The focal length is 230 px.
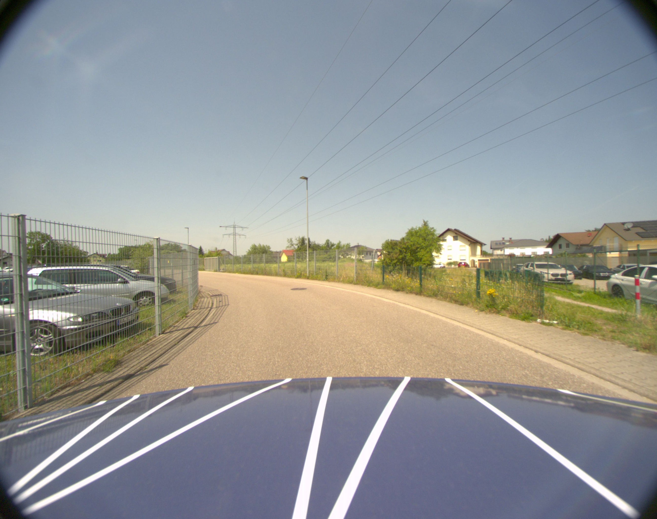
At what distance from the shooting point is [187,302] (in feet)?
23.4

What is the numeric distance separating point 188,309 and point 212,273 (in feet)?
80.7

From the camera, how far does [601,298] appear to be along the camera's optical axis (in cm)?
940

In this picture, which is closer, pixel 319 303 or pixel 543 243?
pixel 319 303

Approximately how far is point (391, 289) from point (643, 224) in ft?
157

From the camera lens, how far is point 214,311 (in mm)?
8116

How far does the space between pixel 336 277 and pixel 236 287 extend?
20.8 feet

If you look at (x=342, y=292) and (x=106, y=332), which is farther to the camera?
(x=342, y=292)

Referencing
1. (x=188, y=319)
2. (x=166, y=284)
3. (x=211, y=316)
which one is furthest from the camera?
(x=211, y=316)

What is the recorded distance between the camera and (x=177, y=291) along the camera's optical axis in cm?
619

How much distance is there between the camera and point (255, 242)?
259 feet

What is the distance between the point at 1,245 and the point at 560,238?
274 ft

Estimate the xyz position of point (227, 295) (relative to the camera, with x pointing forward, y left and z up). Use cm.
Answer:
(1137, 502, -166)

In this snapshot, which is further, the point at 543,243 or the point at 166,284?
the point at 543,243

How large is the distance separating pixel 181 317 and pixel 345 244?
6246cm

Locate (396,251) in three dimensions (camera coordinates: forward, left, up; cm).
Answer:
(2124, -614, 99)

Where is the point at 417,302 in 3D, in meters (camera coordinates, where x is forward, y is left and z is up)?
(8.02, -3.05, -1.42)

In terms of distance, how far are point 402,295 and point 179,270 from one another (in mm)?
7851

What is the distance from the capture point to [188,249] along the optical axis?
7.18 metres

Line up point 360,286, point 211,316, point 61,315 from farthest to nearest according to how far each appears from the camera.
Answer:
point 360,286, point 211,316, point 61,315

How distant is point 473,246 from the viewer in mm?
64185

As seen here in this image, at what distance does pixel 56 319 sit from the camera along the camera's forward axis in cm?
286

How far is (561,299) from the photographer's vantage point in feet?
34.6
